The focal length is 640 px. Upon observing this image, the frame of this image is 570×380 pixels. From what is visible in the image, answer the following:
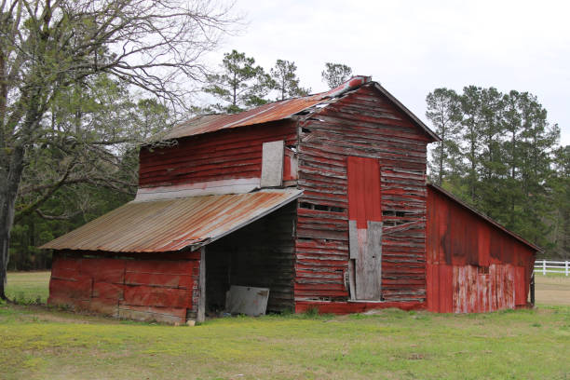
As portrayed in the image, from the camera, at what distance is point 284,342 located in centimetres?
1287

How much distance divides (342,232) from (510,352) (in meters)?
7.86

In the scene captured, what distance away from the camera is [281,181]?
18781mm

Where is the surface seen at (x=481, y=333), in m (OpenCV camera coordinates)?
(4.62, 3.39, 15.07)

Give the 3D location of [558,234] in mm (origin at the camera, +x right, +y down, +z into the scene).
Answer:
(32169, 5206, 75250)

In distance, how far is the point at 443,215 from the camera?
71.9ft

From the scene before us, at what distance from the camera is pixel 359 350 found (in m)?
11.9

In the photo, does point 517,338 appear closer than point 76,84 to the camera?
Yes

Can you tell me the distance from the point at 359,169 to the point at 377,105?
2287mm

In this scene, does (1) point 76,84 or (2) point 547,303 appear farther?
(2) point 547,303

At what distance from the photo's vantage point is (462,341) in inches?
529

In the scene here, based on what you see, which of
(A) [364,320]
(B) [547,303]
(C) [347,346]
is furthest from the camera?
(B) [547,303]

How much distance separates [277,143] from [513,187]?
1737 inches

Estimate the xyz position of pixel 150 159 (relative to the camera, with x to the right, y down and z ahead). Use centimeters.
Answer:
(-520, -117, 2472)

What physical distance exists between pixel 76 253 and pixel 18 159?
11.8ft

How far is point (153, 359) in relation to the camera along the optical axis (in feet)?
34.8

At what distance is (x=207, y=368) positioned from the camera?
999 centimetres

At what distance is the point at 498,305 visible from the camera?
23.2 metres

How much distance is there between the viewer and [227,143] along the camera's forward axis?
21.1 m

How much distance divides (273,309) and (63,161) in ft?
31.6

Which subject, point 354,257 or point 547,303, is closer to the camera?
point 354,257

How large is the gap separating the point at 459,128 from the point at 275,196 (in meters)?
45.8

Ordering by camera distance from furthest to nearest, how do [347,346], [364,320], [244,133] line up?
[244,133]
[364,320]
[347,346]
